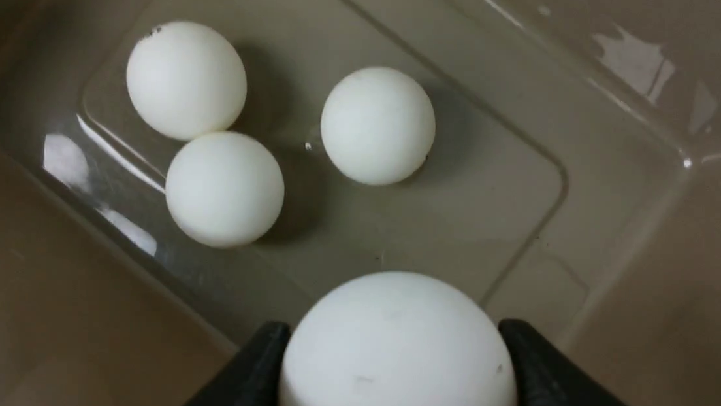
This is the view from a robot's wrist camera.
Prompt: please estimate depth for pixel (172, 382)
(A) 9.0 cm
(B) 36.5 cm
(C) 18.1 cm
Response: (C) 18.1 cm

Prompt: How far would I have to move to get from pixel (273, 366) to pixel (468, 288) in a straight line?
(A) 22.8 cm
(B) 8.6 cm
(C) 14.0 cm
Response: (C) 14.0 cm

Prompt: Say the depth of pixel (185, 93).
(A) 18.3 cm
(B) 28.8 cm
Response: (A) 18.3 cm

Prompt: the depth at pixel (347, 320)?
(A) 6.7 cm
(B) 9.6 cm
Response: (B) 9.6 cm

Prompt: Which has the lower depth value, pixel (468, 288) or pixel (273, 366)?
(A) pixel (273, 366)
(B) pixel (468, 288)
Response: (A) pixel (273, 366)

